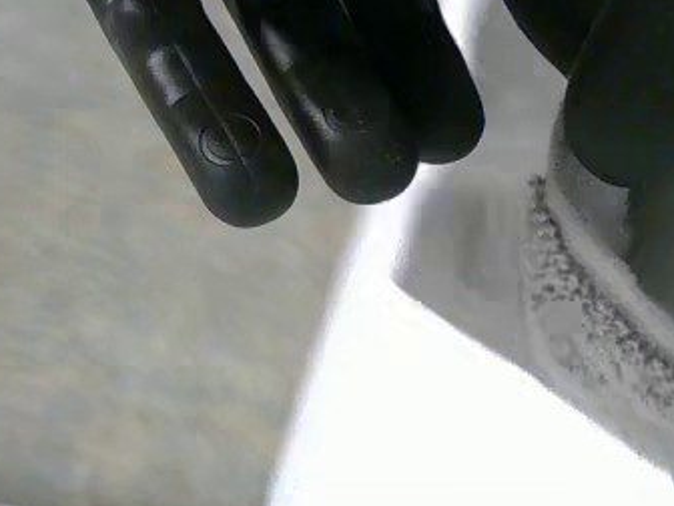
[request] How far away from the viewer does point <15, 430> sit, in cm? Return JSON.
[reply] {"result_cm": 65.0}
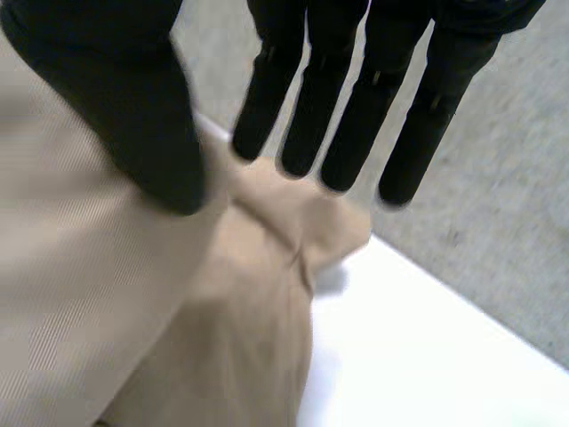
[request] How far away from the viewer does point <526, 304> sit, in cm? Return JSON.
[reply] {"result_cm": 50.8}
